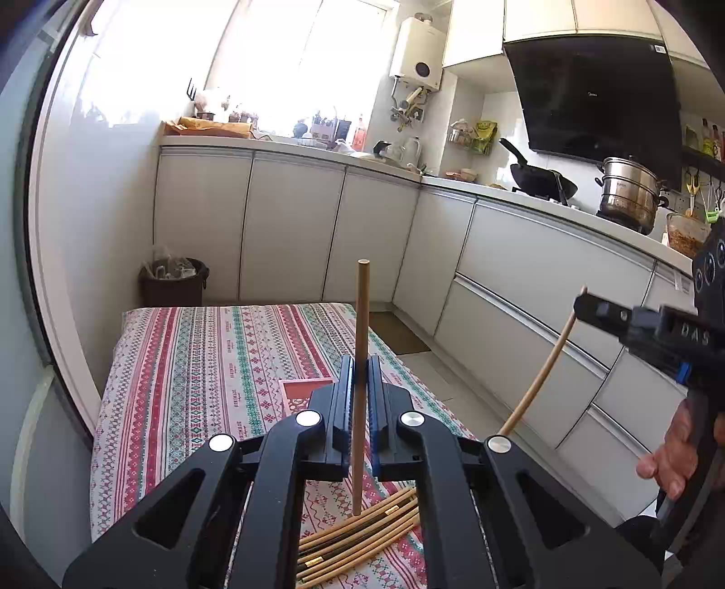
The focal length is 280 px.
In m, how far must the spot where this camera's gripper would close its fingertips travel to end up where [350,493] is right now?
0.273

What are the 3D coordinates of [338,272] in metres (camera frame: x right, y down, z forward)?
(-0.117, -0.119, 1.334)

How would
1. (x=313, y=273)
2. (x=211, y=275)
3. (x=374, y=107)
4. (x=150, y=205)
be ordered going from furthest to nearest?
1. (x=374, y=107)
2. (x=313, y=273)
3. (x=211, y=275)
4. (x=150, y=205)

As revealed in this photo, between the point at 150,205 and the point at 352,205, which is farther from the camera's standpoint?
the point at 352,205

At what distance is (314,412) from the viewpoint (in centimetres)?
8.0

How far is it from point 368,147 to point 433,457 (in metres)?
1.880

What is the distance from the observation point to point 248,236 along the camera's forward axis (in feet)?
3.544

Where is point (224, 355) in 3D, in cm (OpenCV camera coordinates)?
(-26.8, 11.3, 48.6)

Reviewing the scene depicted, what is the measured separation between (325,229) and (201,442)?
104.1cm

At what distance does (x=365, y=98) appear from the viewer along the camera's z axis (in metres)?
1.570

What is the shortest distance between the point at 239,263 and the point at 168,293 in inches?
14.88

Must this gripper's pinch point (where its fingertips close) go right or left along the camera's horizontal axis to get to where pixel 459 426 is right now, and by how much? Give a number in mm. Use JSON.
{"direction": "right", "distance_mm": 173}

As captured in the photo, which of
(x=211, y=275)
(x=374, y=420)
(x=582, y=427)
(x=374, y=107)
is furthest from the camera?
(x=374, y=107)

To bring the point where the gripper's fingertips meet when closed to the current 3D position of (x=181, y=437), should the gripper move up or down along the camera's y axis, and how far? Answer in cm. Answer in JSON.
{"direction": "down", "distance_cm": 16.3}

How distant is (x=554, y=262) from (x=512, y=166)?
551mm

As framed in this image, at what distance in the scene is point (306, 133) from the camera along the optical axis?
4.728 ft

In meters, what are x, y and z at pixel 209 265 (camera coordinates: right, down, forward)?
(-0.649, -0.132, 1.054)

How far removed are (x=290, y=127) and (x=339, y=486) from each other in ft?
5.942

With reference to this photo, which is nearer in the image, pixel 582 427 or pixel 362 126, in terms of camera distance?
pixel 582 427

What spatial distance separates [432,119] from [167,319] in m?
1.872

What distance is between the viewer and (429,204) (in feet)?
4.122

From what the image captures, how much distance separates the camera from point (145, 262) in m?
0.823

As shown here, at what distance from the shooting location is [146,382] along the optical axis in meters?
0.348

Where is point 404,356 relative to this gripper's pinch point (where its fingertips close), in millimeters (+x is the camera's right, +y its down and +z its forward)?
(186, 230, 1089)

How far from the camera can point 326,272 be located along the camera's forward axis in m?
1.310

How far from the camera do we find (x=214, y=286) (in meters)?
1.100
